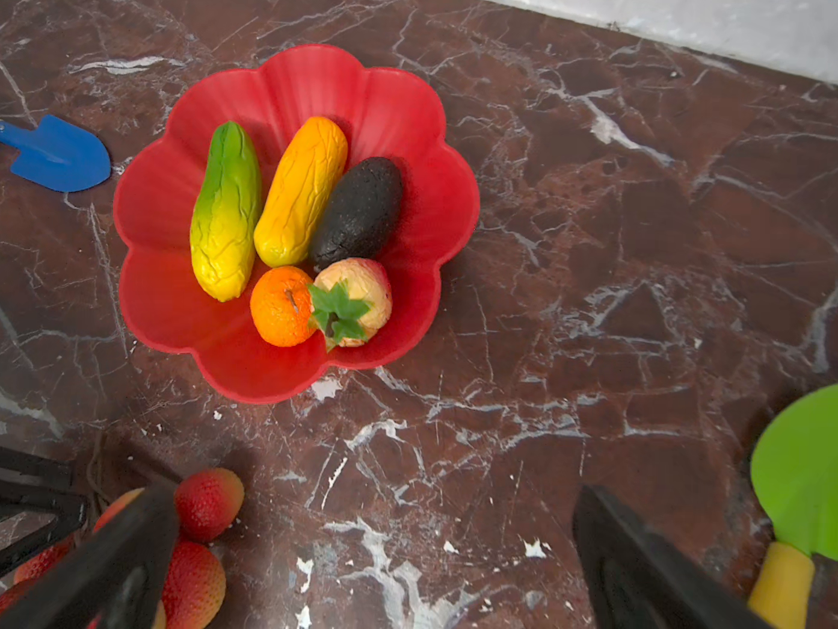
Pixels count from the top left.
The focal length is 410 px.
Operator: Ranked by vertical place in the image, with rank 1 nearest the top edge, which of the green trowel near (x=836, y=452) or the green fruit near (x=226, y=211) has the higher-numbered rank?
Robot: the green trowel
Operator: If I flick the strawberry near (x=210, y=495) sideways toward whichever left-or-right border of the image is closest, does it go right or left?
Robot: left
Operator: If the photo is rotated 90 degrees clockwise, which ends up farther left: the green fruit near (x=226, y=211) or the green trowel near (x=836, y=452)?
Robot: the green trowel
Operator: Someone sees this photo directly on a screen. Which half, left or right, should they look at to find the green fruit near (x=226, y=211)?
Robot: left
